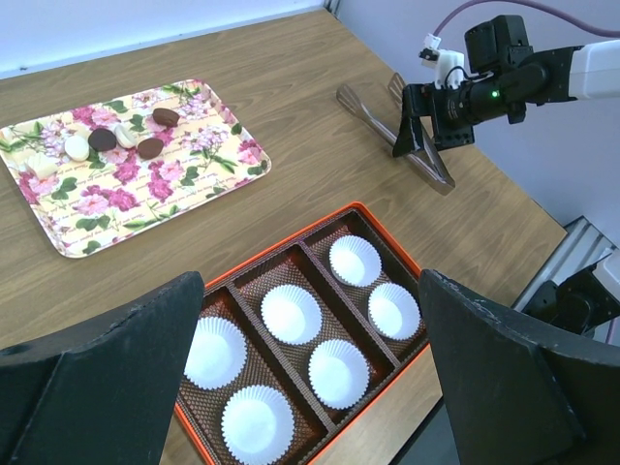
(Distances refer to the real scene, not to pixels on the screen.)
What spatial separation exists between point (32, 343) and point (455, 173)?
2.299 feet

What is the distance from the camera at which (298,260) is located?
1.560 ft

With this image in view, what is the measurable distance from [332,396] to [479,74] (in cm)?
45.8

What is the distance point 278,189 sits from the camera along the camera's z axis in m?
0.555

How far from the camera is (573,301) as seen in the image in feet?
1.514

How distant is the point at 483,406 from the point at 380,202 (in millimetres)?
516

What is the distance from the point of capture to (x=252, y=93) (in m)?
0.641

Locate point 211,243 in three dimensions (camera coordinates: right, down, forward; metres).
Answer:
(-0.129, 0.010, 0.481)

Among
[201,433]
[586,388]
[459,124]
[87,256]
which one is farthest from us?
[459,124]

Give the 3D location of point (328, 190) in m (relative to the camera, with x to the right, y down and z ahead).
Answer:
(0.024, -0.069, 0.581)

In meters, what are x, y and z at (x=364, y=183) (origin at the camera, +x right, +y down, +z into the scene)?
(0.083, -0.084, 0.610)

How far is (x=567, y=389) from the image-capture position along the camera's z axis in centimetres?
6.4

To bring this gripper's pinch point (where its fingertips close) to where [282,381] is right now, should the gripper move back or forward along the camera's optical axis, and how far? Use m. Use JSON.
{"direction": "forward", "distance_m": 0.249}

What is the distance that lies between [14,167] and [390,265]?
481 millimetres

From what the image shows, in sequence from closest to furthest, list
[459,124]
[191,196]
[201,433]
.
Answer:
[201,433]
[191,196]
[459,124]

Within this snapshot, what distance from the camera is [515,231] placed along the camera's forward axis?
2.168 feet

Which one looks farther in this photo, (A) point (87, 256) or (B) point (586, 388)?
(A) point (87, 256)

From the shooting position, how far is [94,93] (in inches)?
21.54

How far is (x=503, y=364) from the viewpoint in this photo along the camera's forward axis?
8.6 cm

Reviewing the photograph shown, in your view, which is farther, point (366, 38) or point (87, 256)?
point (366, 38)

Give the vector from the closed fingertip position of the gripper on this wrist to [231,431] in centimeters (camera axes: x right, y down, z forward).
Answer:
(-7.6, 16.9, 20.8)

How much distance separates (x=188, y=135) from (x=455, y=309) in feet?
1.717

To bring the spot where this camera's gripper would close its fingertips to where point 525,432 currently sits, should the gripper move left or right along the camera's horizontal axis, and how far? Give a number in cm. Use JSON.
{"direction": "right", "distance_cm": 4.5}

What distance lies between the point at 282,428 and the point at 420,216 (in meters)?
0.385

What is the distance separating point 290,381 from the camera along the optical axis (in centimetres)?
38.6

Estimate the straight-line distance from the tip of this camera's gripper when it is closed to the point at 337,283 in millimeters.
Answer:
336

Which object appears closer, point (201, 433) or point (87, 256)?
point (201, 433)
